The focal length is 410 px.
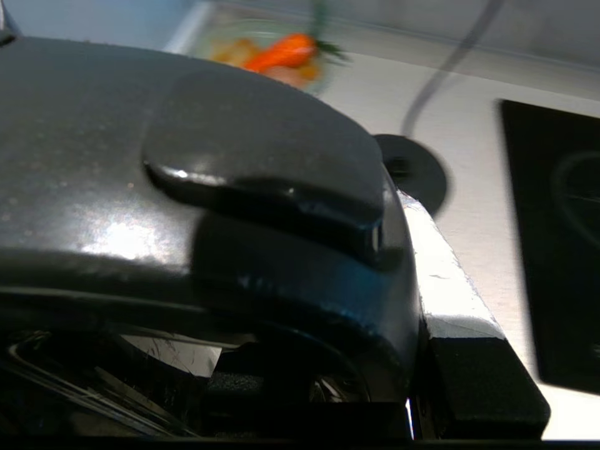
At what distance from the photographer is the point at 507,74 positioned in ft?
2.137

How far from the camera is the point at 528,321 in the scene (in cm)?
42.4

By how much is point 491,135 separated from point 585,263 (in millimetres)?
221

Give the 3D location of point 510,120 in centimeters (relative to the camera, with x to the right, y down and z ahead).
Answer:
(32.0, -15.8, 60.3)

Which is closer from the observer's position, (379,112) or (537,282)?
(537,282)

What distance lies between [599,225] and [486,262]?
174mm

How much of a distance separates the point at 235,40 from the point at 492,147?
1.470 feet

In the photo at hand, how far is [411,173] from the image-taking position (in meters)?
0.530

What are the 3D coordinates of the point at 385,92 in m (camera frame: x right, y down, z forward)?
(0.134, -0.205, 0.626)

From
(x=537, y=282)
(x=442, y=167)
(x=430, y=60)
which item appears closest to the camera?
(x=537, y=282)

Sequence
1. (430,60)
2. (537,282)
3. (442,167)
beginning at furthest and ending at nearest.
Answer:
(430,60) → (442,167) → (537,282)

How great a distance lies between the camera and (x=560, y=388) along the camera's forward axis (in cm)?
38.2

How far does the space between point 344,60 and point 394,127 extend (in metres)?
0.157

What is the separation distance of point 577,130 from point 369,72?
0.332m

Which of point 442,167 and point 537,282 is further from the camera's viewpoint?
point 442,167

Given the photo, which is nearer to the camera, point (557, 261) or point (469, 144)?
point (557, 261)

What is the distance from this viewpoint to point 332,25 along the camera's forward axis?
657 millimetres

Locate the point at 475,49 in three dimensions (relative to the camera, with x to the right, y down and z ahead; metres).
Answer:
(0.284, -0.284, 0.646)

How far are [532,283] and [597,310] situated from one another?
0.073 m

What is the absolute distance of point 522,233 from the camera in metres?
0.486

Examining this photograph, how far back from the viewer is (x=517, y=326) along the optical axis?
1.377 ft

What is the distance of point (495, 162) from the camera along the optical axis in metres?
0.557

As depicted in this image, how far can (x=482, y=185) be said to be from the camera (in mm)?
533
